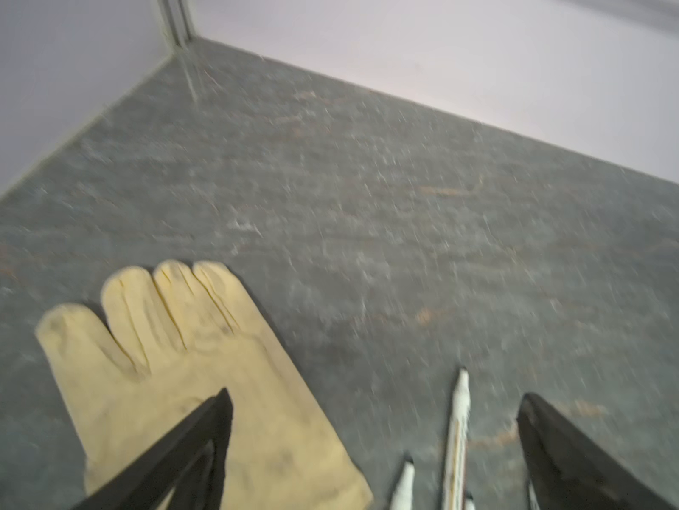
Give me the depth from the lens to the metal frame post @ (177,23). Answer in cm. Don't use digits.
forty-eight centimetres
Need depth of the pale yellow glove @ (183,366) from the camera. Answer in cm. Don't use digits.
twenty-three centimetres
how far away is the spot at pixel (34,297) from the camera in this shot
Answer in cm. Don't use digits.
twenty-five centimetres
